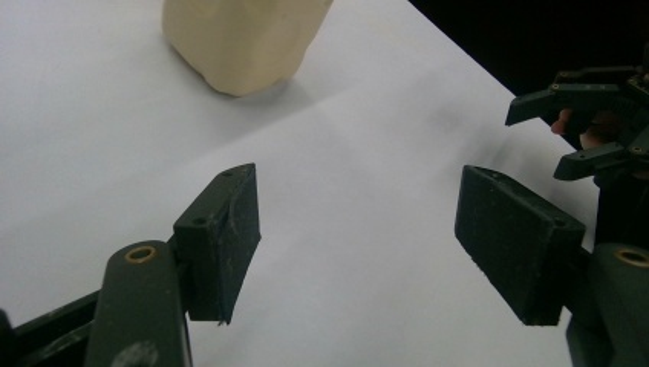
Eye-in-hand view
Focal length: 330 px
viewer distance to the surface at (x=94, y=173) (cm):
16.6
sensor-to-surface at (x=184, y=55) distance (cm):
22.3
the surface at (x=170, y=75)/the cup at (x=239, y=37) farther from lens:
surface at (x=170, y=75)
